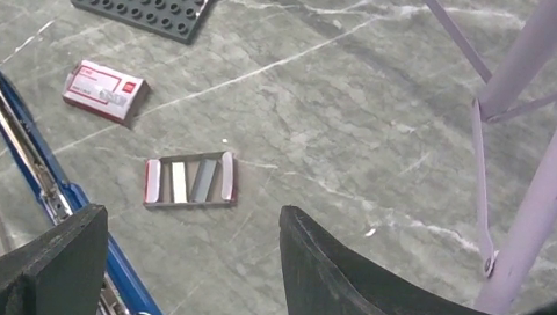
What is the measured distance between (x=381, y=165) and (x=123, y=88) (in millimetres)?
215

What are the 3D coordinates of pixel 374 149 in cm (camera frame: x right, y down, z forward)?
(7.0, -0.6, 39.0)

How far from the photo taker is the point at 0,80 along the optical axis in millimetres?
405

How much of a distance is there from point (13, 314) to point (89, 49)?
0.406 metres

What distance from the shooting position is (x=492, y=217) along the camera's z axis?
368 millimetres

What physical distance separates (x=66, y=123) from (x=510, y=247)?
1.130ft

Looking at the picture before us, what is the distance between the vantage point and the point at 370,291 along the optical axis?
0.282 ft

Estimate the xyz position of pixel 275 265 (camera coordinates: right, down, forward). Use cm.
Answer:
(-0.3, 7.8, 36.5)

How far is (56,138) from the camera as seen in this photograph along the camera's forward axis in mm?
412

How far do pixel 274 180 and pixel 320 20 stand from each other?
0.476ft

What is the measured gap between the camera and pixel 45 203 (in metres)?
0.363

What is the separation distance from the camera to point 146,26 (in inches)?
17.05

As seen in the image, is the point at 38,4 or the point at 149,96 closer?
the point at 149,96

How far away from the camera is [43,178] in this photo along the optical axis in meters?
0.372

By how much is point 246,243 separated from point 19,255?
0.917 feet

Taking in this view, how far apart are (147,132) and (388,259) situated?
8.25 inches

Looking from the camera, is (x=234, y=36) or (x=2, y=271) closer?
(x=2, y=271)

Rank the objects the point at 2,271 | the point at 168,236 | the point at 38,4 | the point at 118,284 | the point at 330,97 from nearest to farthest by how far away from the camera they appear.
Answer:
the point at 2,271 → the point at 118,284 → the point at 168,236 → the point at 330,97 → the point at 38,4

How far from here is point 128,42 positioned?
1.440 feet

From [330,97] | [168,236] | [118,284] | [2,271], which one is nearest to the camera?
[2,271]

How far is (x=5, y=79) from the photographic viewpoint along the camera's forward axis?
41.3cm

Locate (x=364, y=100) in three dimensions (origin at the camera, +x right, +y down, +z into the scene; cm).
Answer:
(6.5, -4.5, 40.4)
